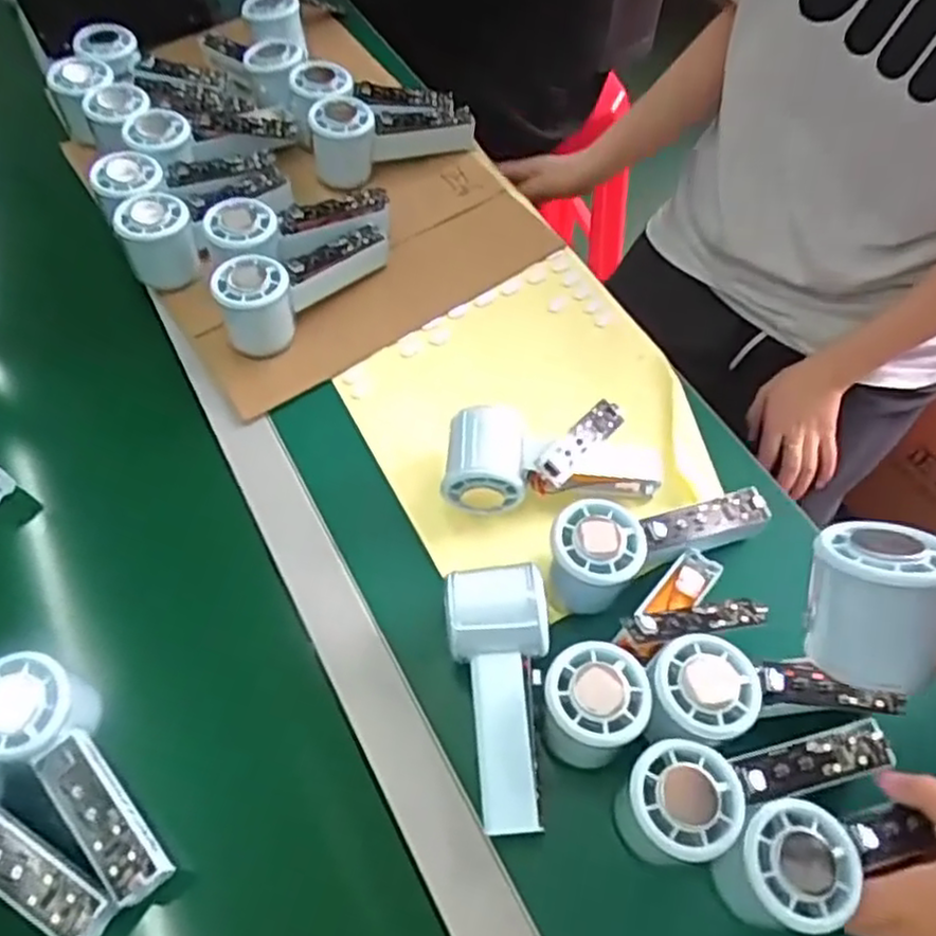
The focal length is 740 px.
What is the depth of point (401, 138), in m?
0.663
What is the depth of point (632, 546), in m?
0.459
